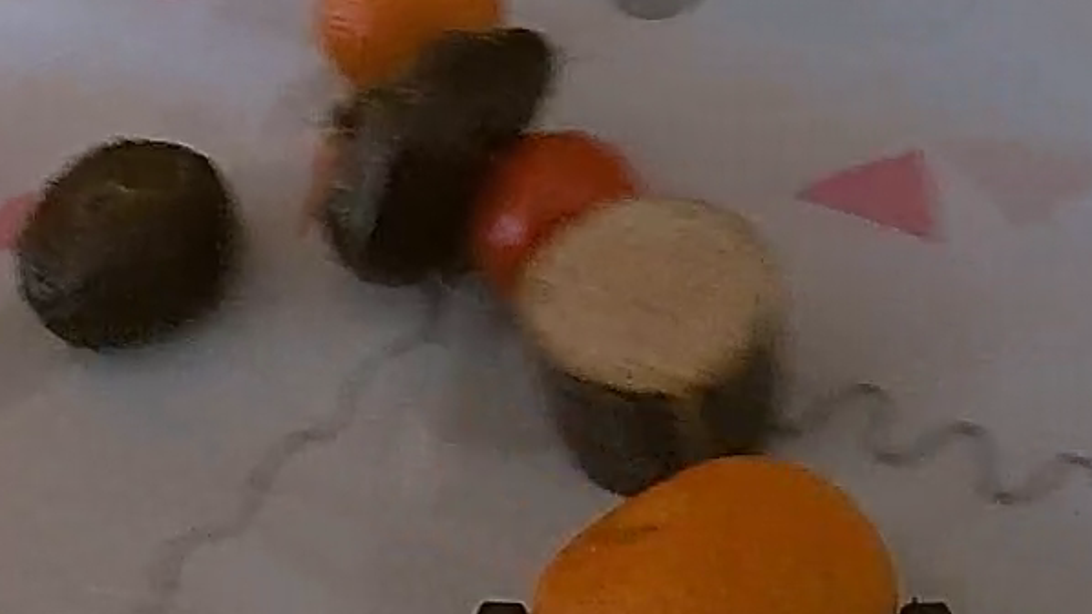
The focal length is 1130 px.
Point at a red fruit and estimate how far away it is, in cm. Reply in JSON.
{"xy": [556, 174], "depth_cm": 16.9}
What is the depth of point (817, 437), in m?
0.16
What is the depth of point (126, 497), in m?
0.16
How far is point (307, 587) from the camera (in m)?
0.15
